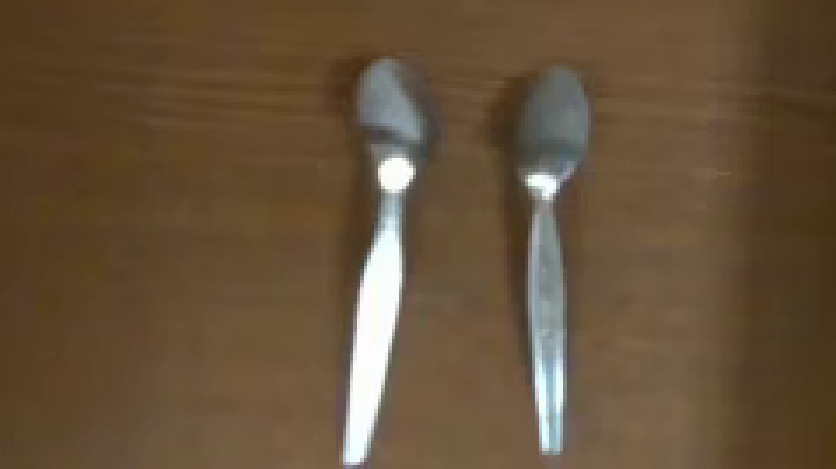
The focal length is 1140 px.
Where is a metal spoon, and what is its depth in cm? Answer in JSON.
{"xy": [557, 110], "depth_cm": 39.0}
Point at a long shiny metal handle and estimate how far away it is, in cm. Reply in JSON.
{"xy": [386, 260], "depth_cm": 38.9}
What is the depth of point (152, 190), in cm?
40.5
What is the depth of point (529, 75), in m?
0.399
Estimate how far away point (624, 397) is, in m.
0.385
